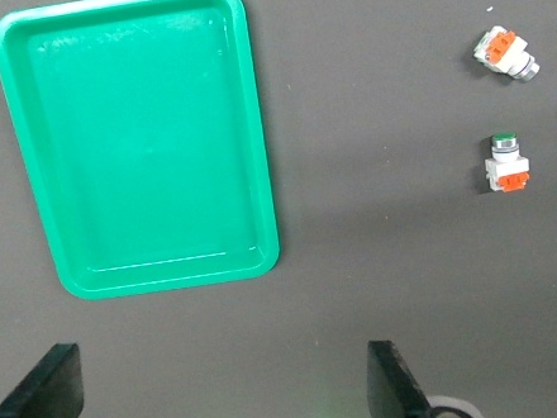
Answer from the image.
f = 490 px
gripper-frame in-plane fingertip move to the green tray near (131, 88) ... left by 13.0 centimeters / up by 14.0 centimeters
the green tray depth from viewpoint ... 54.3 centimeters
